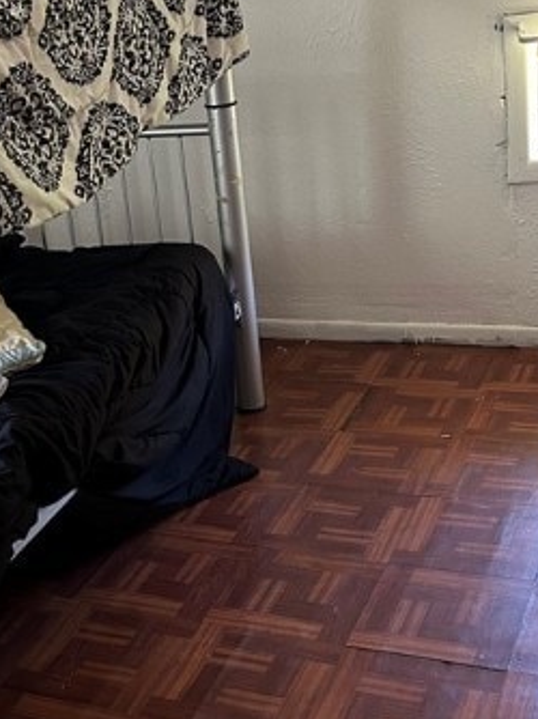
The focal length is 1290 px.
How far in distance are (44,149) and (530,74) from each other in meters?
1.55

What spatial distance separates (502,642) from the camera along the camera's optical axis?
7.22ft

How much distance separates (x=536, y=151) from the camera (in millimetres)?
3274

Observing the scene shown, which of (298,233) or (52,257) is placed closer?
(52,257)

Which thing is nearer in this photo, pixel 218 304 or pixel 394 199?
pixel 218 304

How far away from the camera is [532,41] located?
3.17 m

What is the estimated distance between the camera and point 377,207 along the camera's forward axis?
3457 mm

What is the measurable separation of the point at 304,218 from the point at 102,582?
143 centimetres

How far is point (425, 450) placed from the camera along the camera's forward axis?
2.90 m

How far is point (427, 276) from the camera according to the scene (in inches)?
137

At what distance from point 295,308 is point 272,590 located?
54.4 inches

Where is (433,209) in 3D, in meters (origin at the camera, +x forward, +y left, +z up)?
(3.41, -0.43, 0.39)

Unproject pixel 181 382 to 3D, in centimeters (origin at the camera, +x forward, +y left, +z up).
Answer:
(268, 18, -5)

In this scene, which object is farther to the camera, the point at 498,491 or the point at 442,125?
the point at 442,125

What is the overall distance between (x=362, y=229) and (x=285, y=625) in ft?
4.86

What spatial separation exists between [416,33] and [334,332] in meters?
0.84

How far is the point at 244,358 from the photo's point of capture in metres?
3.14

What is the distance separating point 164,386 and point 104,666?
2.06 ft

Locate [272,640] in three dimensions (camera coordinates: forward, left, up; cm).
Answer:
(224, 0, -48)

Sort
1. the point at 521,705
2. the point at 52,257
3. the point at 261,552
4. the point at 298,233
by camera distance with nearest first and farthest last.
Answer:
the point at 521,705 → the point at 261,552 → the point at 52,257 → the point at 298,233

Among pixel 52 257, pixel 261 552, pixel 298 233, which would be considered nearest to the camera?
pixel 261 552

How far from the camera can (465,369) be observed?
10.9 feet

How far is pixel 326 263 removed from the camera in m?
3.57
